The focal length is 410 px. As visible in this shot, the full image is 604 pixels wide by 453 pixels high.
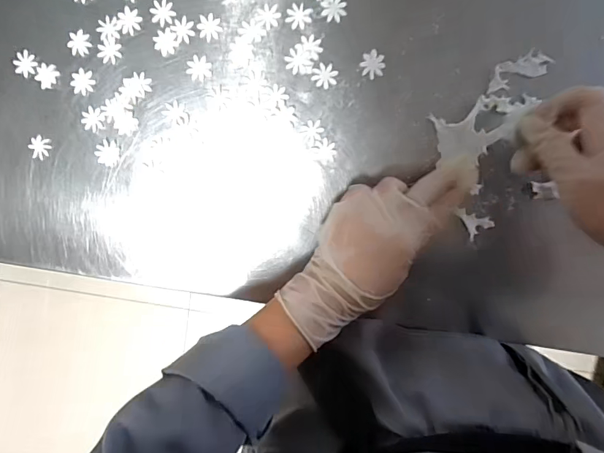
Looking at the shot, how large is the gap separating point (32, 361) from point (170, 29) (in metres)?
1.414

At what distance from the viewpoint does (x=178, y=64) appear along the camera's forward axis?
333 mm

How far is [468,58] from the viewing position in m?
0.599

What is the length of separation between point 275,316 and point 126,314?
1.465 meters

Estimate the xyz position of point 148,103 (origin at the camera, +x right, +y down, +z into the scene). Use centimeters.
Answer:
(-13.3, -10.7, 33.9)

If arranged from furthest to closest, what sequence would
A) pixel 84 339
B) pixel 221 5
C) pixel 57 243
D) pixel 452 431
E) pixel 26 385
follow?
pixel 84 339, pixel 26 385, pixel 57 243, pixel 221 5, pixel 452 431

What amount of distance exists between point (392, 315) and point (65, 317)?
136.4 centimetres

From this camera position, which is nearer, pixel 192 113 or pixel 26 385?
pixel 192 113

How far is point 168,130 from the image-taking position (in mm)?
345

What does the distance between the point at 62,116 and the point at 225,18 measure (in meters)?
0.167

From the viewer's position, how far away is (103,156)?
0.346m

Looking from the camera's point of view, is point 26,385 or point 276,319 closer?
point 276,319

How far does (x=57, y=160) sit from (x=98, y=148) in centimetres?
4.2

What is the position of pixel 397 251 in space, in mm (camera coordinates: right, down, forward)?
(69, 17, 315)

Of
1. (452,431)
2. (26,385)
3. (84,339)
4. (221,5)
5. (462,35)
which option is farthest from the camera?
(84,339)

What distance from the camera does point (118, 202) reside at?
0.359 metres

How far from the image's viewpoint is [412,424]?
0.284m

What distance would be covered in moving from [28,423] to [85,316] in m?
0.367

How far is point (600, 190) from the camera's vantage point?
0.274 meters

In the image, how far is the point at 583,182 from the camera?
279 millimetres

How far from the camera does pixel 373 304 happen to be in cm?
32.7

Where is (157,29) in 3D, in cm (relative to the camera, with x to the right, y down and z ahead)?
(-12.3, -16.7, 32.6)
